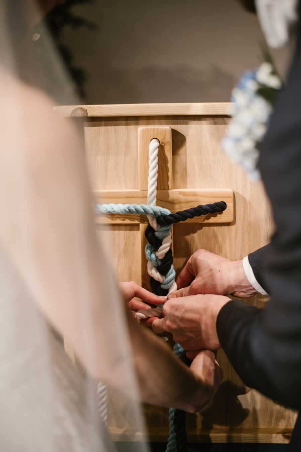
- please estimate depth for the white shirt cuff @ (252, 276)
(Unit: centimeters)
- 86.9 cm
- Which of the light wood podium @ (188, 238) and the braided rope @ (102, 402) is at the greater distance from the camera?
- the light wood podium
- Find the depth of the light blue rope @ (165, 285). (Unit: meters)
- 0.882 m
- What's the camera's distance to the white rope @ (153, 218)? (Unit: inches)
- 33.8 in
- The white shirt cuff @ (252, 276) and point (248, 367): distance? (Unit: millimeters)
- 275 mm
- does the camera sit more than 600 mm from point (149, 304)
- yes
